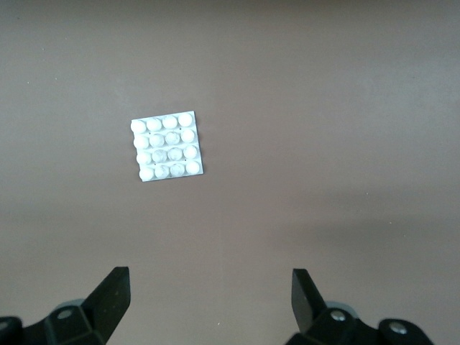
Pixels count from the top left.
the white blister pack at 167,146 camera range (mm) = 566
